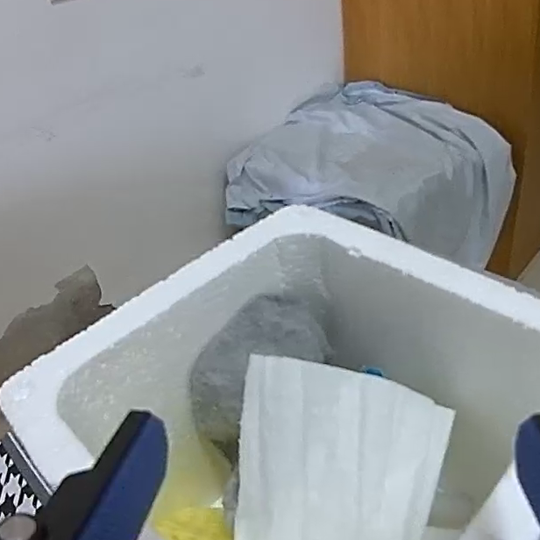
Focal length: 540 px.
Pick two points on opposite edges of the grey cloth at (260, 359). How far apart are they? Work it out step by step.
True size ≈ 8.3 cm
Endpoints: (197, 432), (309, 305)
Apparent size = √((309 − 197)² + (432 − 305)²) = 169 px
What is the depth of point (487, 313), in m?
0.204
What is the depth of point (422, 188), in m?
1.129
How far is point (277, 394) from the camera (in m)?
0.218
